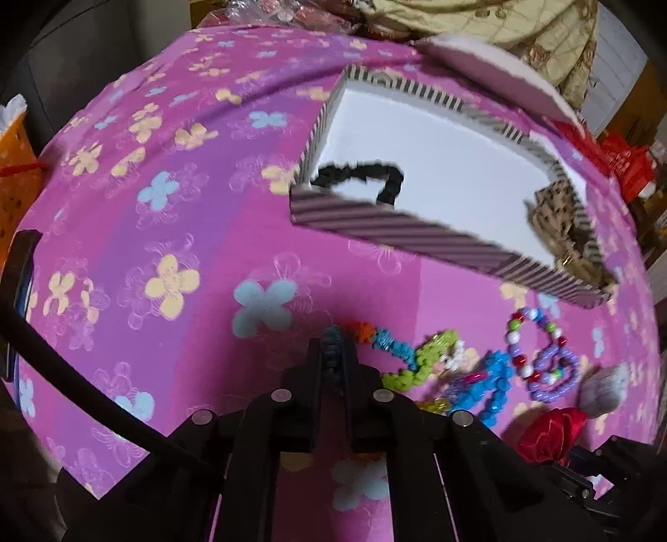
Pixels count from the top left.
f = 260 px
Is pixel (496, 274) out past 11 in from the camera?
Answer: no
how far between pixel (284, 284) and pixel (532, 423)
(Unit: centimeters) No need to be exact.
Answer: 21 cm
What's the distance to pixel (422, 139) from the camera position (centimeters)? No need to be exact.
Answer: 23 cm
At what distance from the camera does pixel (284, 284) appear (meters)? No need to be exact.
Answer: 0.15 m
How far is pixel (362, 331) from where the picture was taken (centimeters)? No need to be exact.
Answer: 14 cm
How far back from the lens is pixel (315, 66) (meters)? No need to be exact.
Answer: 0.25 m
